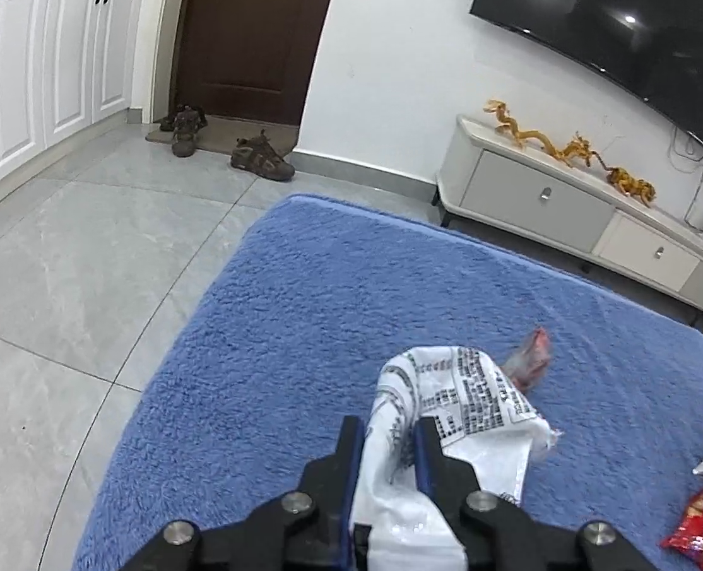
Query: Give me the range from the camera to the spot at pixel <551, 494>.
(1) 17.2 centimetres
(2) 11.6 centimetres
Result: 1
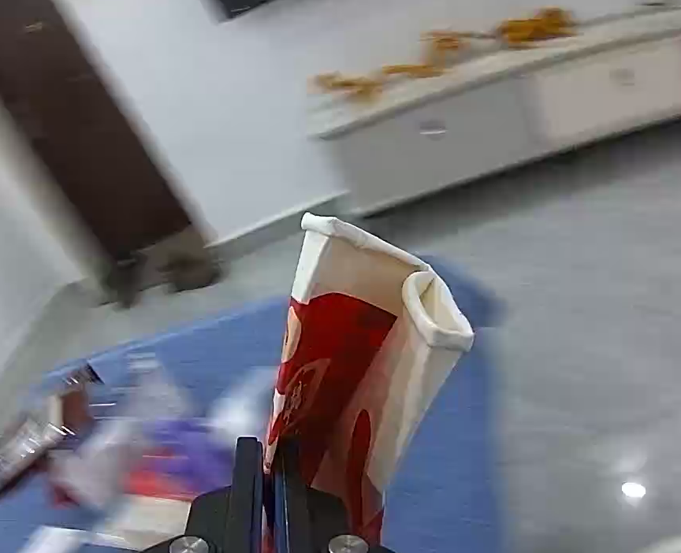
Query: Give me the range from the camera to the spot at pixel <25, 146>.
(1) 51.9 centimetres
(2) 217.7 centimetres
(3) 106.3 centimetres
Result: 2
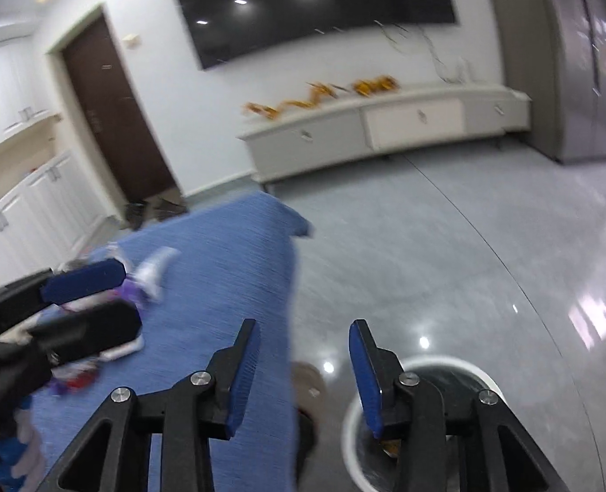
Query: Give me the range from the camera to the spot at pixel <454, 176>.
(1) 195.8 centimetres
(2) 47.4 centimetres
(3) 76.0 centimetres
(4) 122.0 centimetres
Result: 4
